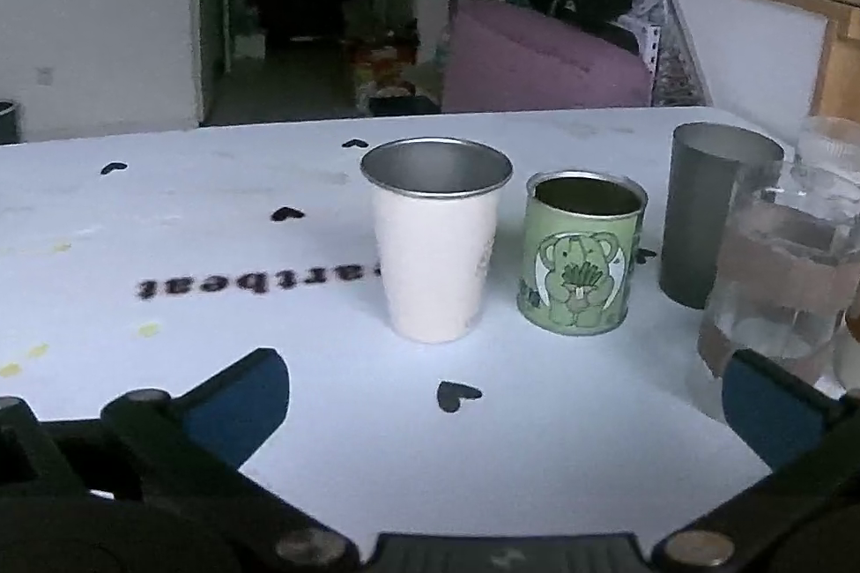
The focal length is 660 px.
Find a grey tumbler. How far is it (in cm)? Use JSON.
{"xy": [709, 211], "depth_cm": 38.5}
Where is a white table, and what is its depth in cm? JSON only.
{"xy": [64, 352], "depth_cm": 31.0}
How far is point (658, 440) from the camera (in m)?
0.305
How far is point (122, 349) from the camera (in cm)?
32.4
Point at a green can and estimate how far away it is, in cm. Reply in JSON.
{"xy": [581, 254], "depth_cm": 36.1}
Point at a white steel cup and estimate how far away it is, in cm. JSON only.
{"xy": [434, 250], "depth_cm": 33.2}
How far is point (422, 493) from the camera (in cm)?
26.5
